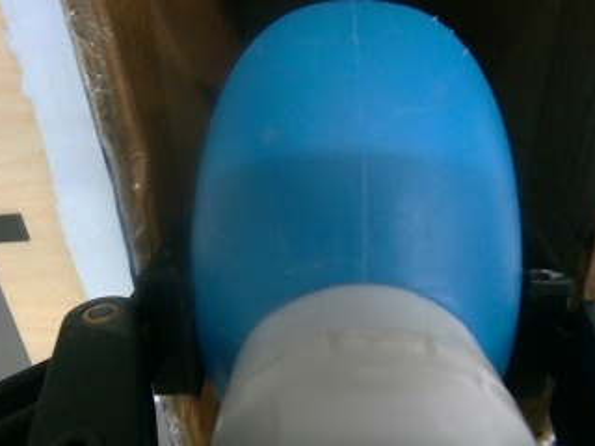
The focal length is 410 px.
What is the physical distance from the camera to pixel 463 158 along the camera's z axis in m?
0.07

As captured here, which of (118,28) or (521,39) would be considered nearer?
(118,28)

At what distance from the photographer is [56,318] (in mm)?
321

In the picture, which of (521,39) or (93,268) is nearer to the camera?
(521,39)

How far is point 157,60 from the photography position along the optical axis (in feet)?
0.30

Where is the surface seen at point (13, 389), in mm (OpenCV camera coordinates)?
(-48, 28, 67)

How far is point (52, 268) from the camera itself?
302 mm

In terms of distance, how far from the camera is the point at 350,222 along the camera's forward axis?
6.6 cm

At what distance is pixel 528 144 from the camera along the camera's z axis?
0.332 ft

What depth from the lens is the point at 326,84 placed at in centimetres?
6.9

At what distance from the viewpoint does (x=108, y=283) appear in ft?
0.94

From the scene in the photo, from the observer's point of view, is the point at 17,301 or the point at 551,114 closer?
the point at 551,114

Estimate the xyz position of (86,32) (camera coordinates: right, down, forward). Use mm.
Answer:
(-36, -32, 67)

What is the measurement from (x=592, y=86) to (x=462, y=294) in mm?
50

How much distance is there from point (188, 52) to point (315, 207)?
0.248ft

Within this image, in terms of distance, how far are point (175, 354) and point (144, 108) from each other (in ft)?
0.16

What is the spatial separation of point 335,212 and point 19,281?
0.33 metres

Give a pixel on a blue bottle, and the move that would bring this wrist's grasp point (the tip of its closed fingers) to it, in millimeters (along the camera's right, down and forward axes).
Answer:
(357, 186), offset (2, -13, -48)
